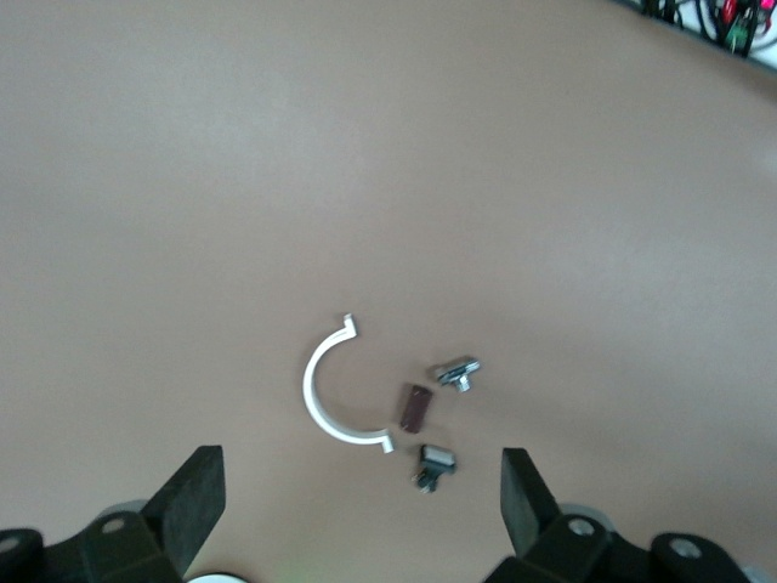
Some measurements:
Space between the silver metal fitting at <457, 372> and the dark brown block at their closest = 0.7 inches
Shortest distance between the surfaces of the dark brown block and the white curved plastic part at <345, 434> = 0.8 inches
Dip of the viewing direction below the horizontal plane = 81°
